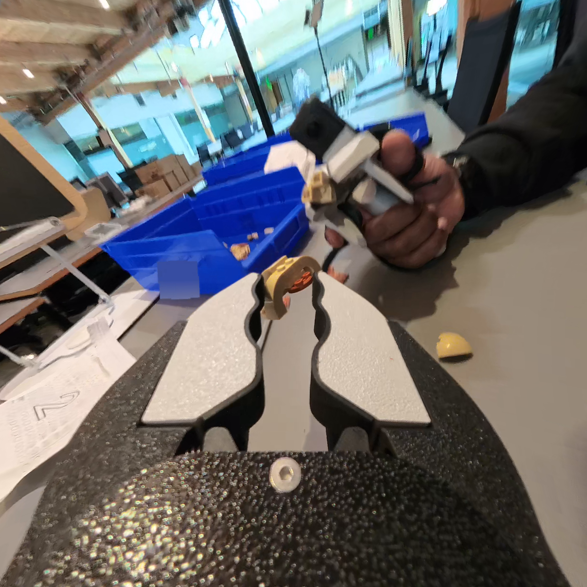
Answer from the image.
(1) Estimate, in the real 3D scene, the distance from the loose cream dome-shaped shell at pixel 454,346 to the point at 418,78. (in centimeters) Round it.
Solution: 466
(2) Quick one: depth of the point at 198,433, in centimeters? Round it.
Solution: 6
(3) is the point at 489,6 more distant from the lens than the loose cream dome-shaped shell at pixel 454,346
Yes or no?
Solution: yes
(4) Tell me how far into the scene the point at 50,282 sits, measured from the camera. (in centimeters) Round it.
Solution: 134
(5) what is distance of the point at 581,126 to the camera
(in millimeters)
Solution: 272
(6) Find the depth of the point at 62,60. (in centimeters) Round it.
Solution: 465
